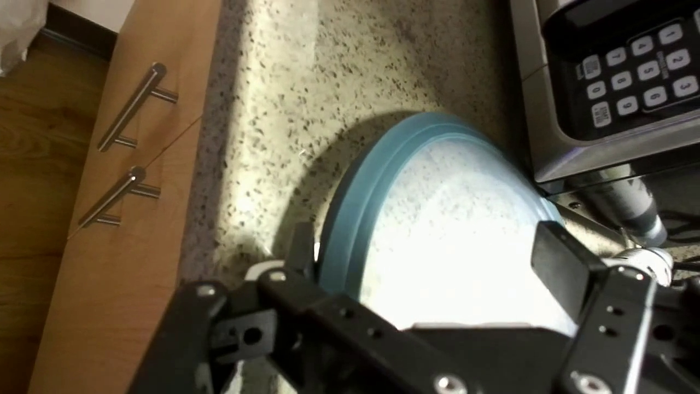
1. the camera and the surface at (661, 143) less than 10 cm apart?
no
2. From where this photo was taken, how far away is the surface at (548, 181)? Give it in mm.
278 mm
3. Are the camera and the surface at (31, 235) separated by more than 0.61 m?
yes
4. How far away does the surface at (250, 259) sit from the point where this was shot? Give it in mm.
152 mm
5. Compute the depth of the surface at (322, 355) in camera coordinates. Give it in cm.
9.6 cm
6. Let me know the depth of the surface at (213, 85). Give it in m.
0.173 m
